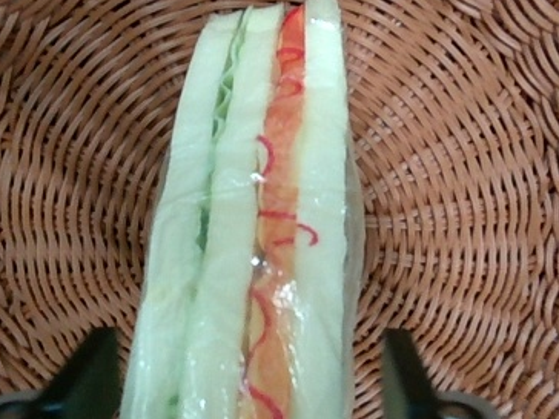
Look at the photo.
[request] to get to the basket @ (541, 89), which way does the gripper go and how far on each axis
Report lengths in centimetres.
[reply] Right 9.8 cm / up 6.8 cm / forward 5.8 cm.
[request] quick one: wrist camera frame, up or down for the fingers to point at the sandwich @ (254, 273)
[reply] Up.
